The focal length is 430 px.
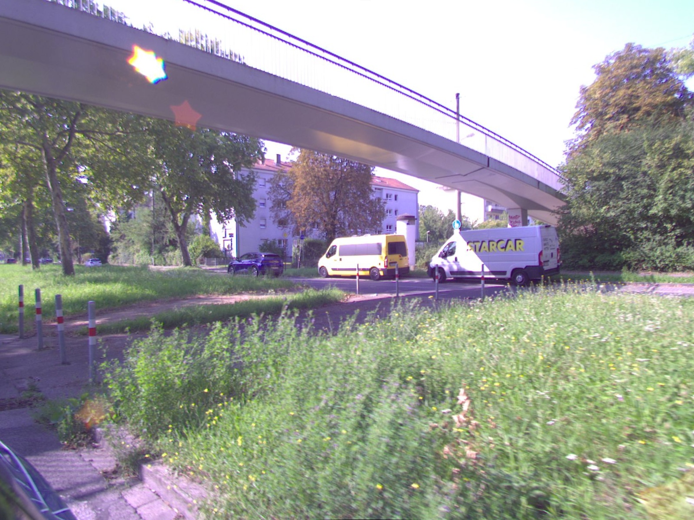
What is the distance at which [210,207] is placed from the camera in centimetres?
5109

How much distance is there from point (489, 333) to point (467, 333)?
19.3 inches

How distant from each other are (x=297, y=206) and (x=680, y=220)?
2683 cm

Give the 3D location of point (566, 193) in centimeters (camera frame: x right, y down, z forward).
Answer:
(1262, -370, 2424)

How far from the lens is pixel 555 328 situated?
18.8ft

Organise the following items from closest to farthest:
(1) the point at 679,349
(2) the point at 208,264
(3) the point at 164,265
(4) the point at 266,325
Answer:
(1) the point at 679,349 < (4) the point at 266,325 < (2) the point at 208,264 < (3) the point at 164,265

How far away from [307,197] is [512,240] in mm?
21509

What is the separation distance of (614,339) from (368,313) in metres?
7.10

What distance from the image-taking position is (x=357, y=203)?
3845cm

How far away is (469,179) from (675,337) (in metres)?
16.3

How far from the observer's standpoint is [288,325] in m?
9.99

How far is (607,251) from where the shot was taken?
2292 cm

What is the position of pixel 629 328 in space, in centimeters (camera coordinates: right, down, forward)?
(344, 81, 511)

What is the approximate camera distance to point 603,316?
22.9 feet

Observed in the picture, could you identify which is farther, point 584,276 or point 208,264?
point 208,264

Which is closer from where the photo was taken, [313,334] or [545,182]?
[313,334]

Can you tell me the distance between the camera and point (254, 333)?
9.39 m

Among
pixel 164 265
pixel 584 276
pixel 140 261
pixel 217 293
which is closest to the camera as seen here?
pixel 217 293

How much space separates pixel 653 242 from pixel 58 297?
25497 millimetres

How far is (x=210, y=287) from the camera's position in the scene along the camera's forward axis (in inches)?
711

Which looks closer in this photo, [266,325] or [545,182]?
[266,325]

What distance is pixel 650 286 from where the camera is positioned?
53.0ft

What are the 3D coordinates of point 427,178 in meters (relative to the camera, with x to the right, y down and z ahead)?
(3.76, -3.69, 19.94)
